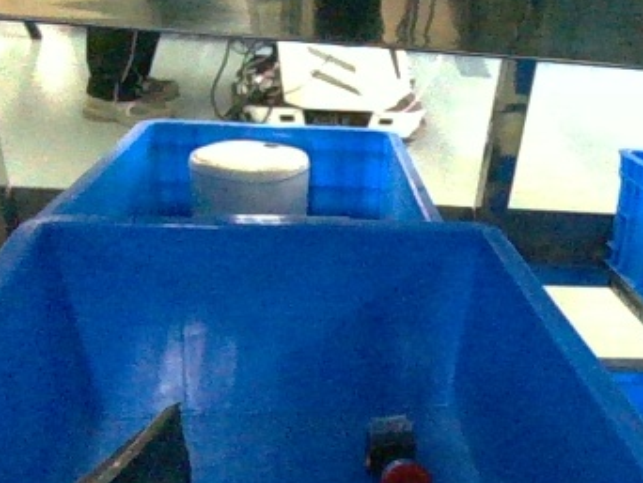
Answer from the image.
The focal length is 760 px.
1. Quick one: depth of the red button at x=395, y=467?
Around 52.4 centimetres.
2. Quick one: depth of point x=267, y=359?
Around 63.1 centimetres.
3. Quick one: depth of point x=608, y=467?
Around 35.2 centimetres.
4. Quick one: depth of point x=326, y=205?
Around 102.9 centimetres.
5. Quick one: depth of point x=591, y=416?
Around 37.6 centimetres.
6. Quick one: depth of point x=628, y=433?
Around 34.4 centimetres.
